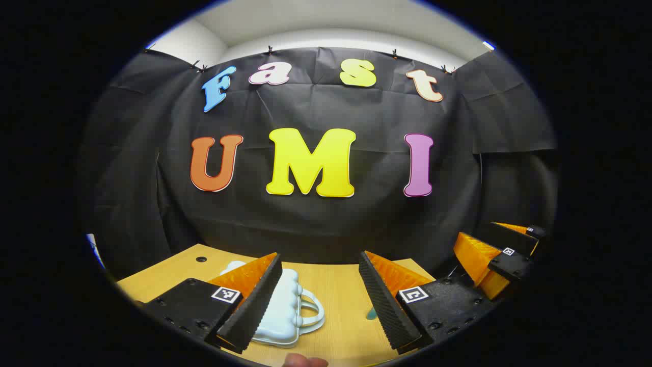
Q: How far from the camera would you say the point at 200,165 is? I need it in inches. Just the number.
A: 21.1
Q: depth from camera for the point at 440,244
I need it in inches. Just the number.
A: 23.1
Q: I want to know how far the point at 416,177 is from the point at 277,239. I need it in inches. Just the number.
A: 23.0
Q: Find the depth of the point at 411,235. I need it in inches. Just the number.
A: 22.5
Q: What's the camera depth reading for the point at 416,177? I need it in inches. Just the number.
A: 20.8
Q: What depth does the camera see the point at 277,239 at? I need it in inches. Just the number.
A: 22.2
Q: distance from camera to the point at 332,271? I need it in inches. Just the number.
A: 20.1
